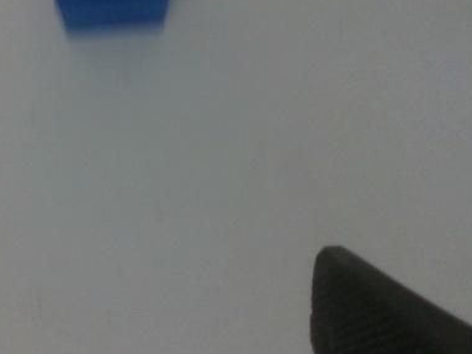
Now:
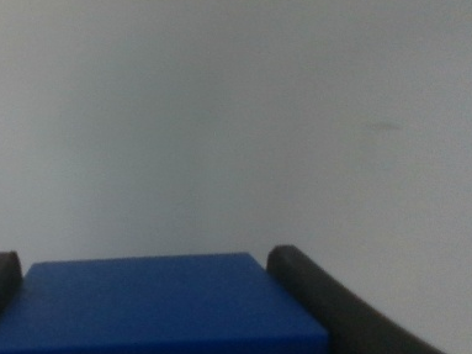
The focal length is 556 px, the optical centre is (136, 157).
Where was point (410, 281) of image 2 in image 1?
[287, 21]
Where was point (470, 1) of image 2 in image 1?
out of view
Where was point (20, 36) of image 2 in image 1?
out of view
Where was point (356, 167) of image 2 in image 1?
out of view
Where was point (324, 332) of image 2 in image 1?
on the gripper
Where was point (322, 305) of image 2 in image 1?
on the gripper
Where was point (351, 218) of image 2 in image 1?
out of view
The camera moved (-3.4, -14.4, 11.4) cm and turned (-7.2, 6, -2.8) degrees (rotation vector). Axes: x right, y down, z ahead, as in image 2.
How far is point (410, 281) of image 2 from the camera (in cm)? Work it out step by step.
Match in image 1: (287, 21)
Lens distortion: small
Corrected for the turn = (287, 21) rotated by (7.2, -6, 2.8) degrees = (239, -45)
Parallax in y = -45 - 281 = -326 px
Pixels from centre = -45 - 157 = -202 px
Depth = (focal length · move down - pixels from centre · move ahead) / parallax = (556 · (-14.4) - (-202) · 11.4) / (-326) = (-8006.4 - (-2302.8)) / (-326) = -5703.6 / (-326) = 17.5 cm
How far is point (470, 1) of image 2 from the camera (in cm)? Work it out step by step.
Match in image 1: out of view, so can't triangulate
Estimated depth ≈ 17.0 cm
